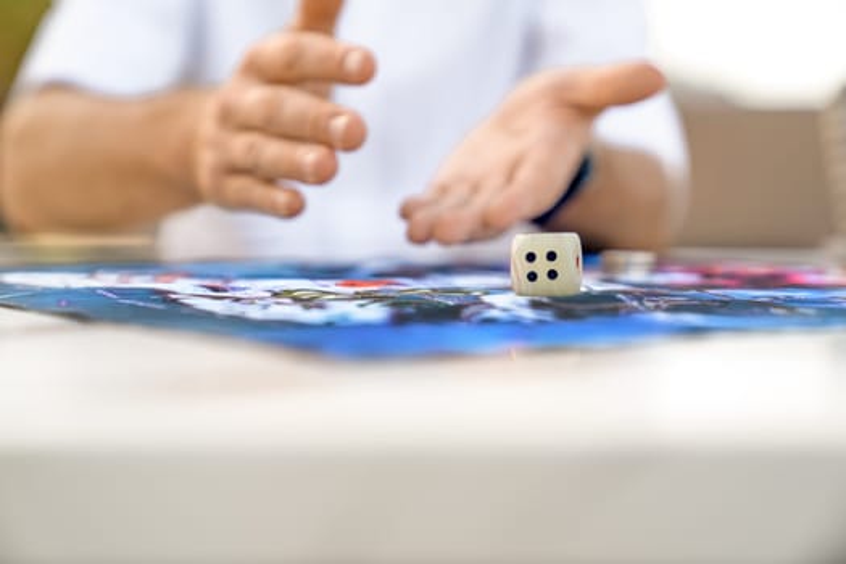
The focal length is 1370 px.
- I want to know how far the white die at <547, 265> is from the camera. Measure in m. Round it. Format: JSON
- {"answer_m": 0.34}
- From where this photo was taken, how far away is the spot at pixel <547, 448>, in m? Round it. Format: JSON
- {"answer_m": 0.24}
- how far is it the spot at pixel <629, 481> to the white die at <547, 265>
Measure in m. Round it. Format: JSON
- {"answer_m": 0.10}
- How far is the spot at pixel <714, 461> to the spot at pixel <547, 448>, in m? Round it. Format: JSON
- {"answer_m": 0.03}
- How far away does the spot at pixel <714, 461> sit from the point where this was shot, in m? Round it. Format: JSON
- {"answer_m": 0.24}
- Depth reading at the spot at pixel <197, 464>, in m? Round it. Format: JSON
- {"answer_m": 0.24}
